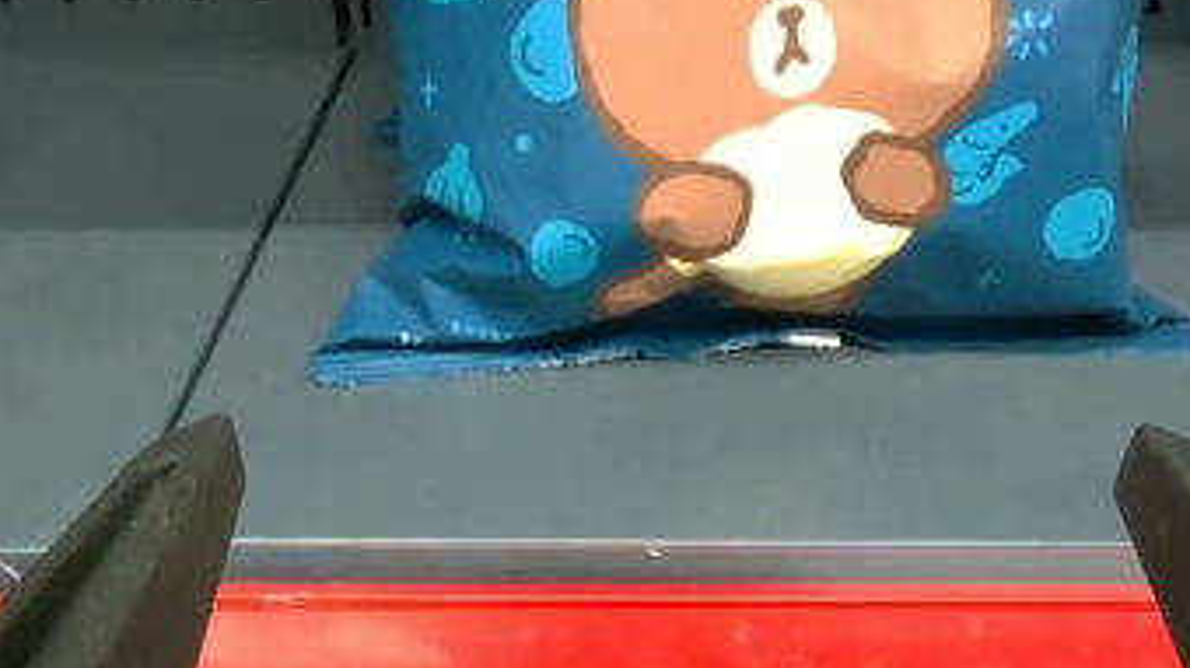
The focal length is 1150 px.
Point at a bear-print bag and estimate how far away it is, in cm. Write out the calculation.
Location: (771, 71)
Opposite edges: (400, 123), (1131, 92)
Apparent span = √((1131 - 400)² + (123 - 92)²) = 732 px
Real span ≈ 17.2 cm
Depth = focal length × real span / apparent span = 1150 × 17.2 / 732 = 27.0 cm
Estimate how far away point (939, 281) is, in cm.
28.6
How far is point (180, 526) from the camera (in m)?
0.107
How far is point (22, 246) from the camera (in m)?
0.332
